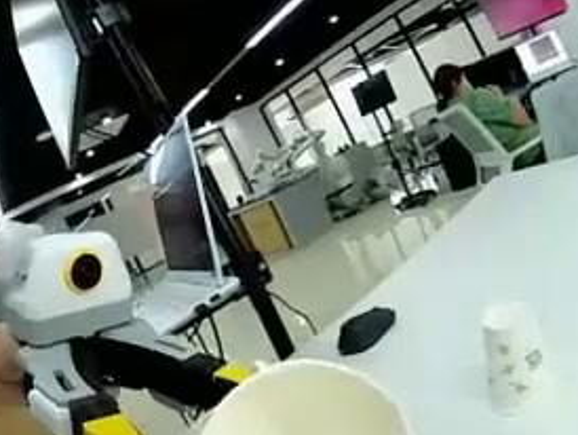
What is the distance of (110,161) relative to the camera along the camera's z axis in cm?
489.4

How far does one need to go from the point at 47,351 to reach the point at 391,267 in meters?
3.082

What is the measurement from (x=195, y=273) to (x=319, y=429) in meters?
0.579

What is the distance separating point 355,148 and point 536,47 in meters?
3.080

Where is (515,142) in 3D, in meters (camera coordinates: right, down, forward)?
(1.178, -0.381, 2.035)

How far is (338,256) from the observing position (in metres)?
4.119

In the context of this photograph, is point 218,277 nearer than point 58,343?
No

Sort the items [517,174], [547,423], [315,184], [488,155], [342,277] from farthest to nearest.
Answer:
[315,184] > [342,277] > [488,155] > [517,174] > [547,423]

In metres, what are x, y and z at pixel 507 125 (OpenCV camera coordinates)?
(1.136, -0.464, 2.038)

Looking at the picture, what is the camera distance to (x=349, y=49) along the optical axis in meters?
5.643

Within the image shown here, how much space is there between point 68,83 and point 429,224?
357.7 centimetres

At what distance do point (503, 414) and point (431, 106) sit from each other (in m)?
5.363

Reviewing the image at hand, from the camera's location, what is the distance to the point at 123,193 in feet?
15.980

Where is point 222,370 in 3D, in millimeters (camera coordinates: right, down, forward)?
(-39, 96, 262)

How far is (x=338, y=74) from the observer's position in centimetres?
563.8

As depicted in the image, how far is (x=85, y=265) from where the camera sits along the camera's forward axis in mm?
241

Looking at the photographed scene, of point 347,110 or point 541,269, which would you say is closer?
point 541,269

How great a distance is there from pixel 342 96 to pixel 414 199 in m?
1.702

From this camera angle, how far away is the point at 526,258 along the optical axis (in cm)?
61.7

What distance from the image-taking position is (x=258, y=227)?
17.036ft

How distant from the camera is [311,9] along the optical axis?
4909 millimetres

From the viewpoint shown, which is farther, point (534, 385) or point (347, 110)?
point (347, 110)

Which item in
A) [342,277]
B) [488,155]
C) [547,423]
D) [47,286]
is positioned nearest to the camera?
[47,286]
